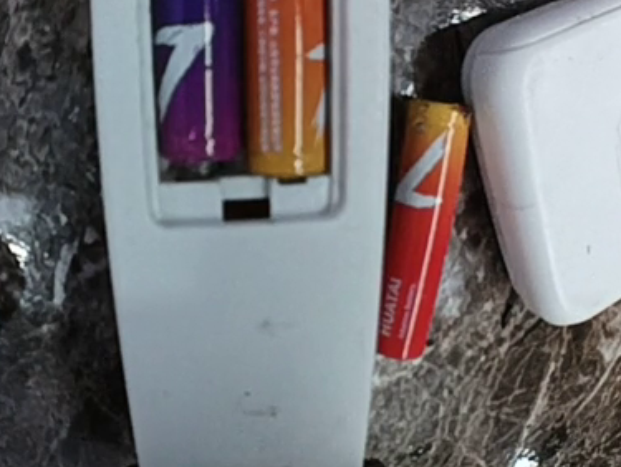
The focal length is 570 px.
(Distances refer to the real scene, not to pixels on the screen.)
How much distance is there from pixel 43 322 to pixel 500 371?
0.294ft

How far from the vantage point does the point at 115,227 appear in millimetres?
65

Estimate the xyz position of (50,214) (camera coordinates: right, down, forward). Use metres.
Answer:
(-0.041, -0.003, 0.083)

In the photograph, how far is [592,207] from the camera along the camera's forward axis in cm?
8.6

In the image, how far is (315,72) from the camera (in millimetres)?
65

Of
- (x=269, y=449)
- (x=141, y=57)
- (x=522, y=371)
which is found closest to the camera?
(x=141, y=57)

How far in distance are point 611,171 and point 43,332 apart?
0.098 metres

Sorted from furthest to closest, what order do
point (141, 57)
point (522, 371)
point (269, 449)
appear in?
1. point (522, 371)
2. point (269, 449)
3. point (141, 57)

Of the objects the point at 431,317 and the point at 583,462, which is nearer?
the point at 431,317

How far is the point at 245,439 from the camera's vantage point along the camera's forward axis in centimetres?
7.9

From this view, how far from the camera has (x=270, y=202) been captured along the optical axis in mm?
70

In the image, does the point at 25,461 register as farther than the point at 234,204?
Yes

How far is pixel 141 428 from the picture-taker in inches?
2.96

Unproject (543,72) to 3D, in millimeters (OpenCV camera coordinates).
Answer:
(35, -23, 77)

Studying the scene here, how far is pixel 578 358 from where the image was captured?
119mm

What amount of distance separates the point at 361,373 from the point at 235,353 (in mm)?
18

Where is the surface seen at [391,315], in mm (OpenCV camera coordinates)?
(13, 13, 93)

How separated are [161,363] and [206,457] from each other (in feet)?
0.059

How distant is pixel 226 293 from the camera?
71 millimetres

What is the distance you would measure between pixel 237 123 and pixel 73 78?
0.102ft

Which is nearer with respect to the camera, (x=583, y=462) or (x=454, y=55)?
(x=454, y=55)

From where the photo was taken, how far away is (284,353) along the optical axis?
75 millimetres

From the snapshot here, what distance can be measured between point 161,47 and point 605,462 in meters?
0.150
